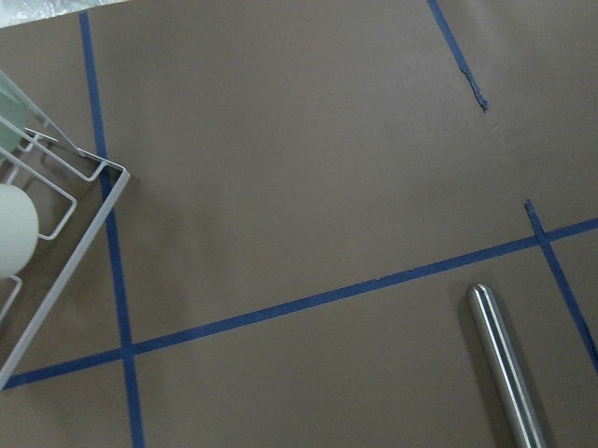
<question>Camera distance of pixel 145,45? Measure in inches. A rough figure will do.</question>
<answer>19</answer>
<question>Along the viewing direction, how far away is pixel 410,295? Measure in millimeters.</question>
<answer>404</answer>
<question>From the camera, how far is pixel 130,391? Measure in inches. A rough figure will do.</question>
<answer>15</answer>
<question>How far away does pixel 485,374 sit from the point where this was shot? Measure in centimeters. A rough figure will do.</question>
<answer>38</answer>
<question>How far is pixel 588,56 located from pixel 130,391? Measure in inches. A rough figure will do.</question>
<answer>23</answer>
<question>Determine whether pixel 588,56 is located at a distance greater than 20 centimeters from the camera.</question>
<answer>Yep.</answer>
